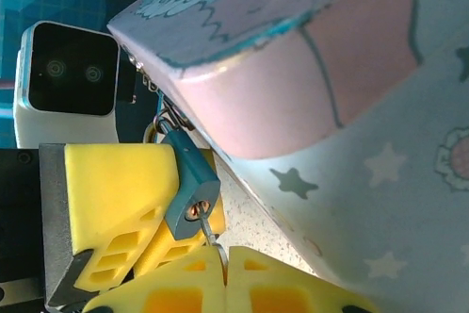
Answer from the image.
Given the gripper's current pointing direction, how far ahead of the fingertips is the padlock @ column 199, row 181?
Around 17 mm to go.
